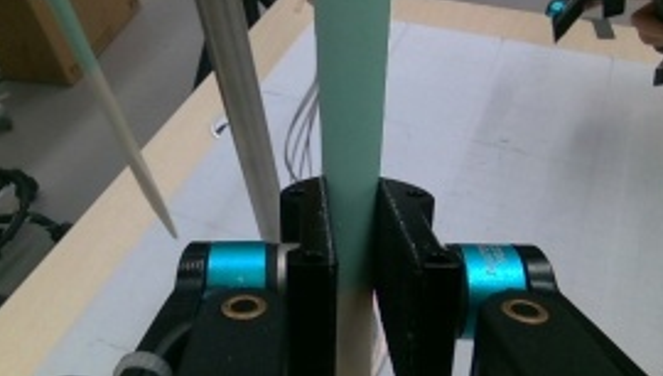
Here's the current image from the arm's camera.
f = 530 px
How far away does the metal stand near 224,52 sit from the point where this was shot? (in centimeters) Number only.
23.2
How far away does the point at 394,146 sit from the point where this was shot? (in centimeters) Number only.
57.5
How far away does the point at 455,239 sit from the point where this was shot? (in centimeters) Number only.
49.2
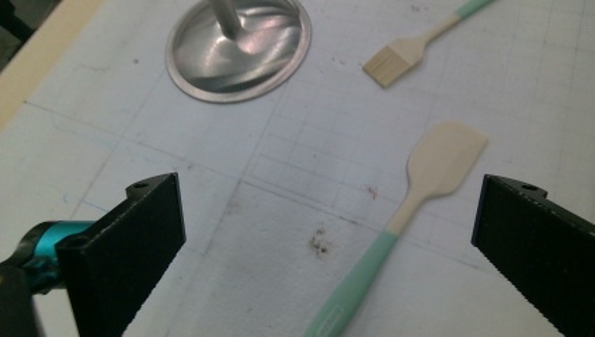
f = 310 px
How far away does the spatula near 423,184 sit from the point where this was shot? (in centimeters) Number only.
22.8
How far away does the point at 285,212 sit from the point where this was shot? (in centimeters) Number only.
23.5
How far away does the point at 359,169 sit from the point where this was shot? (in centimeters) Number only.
24.0
